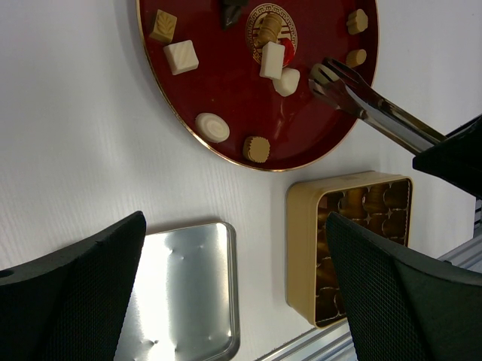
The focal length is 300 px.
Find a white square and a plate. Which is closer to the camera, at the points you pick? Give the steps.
White square: at (181, 56), depth ≈ 27.6 cm
Plate: at (302, 128), depth ≈ 37.1 cm
Compare the depths: 27.6 < 37.1
Answer: white square
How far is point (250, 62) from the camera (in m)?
0.325
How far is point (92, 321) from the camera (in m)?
0.095
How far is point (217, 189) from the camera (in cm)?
33.3
